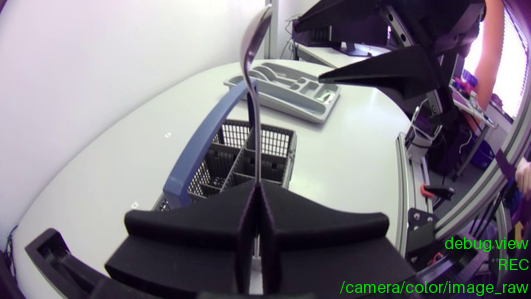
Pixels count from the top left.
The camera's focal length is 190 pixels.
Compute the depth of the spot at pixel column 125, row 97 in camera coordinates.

54.0 cm.

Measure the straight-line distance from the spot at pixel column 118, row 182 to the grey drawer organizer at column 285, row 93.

55.9 cm.

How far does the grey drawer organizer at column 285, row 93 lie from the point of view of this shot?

60.1 cm.

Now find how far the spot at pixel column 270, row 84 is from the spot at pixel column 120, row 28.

58.1 cm.

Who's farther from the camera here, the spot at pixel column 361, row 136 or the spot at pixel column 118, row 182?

The spot at pixel column 361, row 136.

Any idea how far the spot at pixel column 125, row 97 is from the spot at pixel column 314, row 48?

129.7 cm.

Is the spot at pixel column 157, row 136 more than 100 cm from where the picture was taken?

No.

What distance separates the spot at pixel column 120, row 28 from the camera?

39.5 cm.

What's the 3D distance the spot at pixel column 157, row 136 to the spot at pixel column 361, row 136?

58.7 cm.

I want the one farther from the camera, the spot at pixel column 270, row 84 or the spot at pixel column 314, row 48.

The spot at pixel column 314, row 48.

